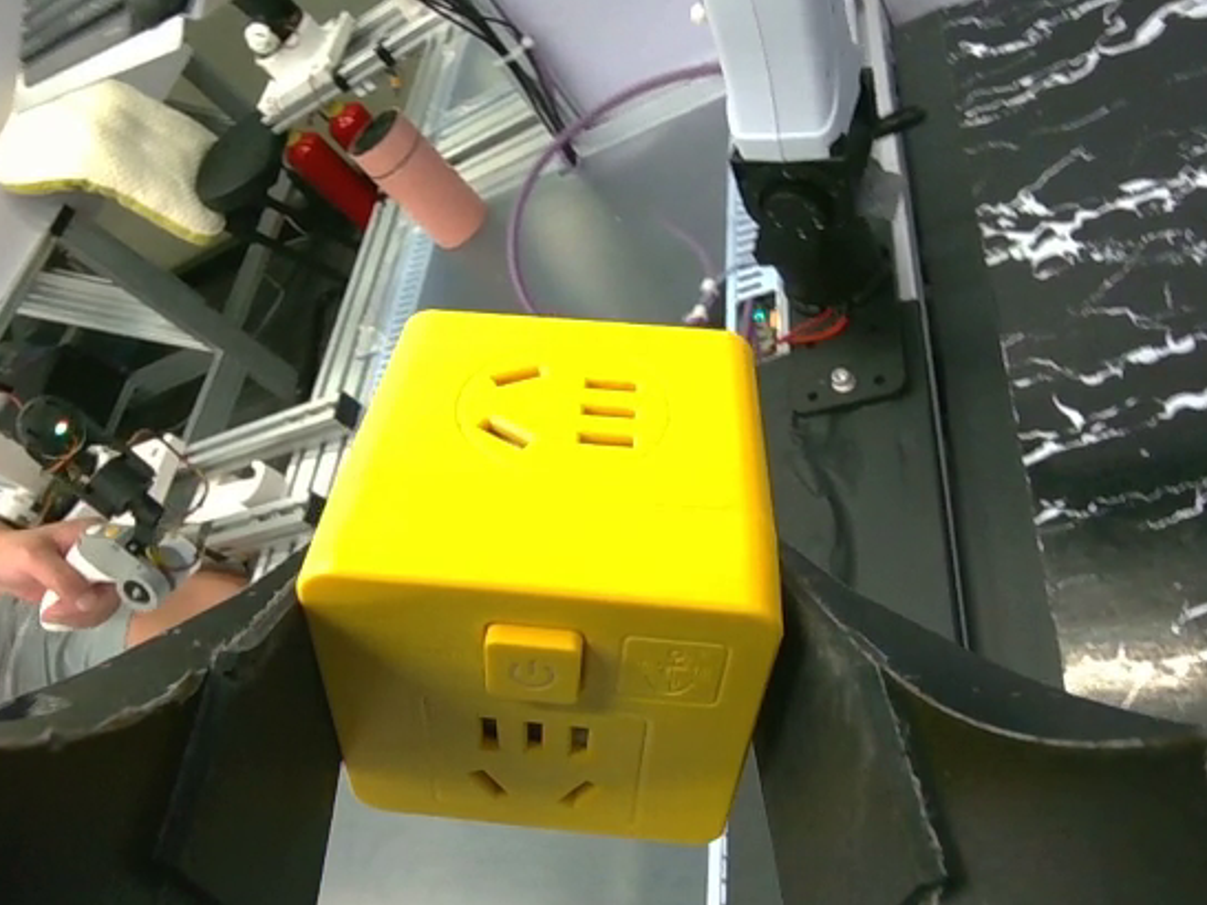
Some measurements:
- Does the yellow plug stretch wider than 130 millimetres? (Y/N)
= N
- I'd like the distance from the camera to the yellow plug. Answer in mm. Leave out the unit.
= 100
